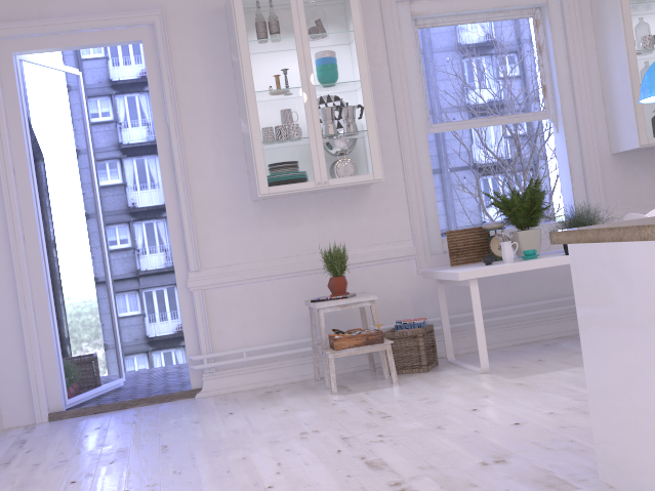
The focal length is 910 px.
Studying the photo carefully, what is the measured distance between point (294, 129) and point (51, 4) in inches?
70.0

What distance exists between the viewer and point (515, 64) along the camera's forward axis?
21.7 ft

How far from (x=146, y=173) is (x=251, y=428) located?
5065 mm

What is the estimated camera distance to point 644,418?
8.84 ft

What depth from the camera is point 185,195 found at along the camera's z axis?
598 cm

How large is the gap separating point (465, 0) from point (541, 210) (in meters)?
1.66

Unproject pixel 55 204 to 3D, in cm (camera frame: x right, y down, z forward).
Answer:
(-189, -28, 631)

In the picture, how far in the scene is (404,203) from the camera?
628cm

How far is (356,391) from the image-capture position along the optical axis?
538 centimetres

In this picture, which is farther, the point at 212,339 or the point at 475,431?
the point at 212,339

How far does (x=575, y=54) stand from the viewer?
653cm

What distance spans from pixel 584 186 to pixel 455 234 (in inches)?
47.4

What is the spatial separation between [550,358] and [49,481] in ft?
9.96

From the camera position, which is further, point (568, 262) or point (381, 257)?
point (381, 257)

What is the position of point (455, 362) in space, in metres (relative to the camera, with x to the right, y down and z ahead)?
(0.83, 0.75, 5.86)

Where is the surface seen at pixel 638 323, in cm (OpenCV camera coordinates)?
(91, 23, 265)

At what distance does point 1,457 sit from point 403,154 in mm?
3205

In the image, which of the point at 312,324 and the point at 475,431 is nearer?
the point at 475,431

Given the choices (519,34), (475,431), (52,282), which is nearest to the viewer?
(475,431)

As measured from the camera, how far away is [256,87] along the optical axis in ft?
18.7

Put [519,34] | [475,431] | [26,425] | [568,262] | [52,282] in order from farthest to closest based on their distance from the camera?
[519,34]
[52,282]
[26,425]
[568,262]
[475,431]

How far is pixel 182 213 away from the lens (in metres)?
5.98

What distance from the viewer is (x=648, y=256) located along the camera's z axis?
2549 mm
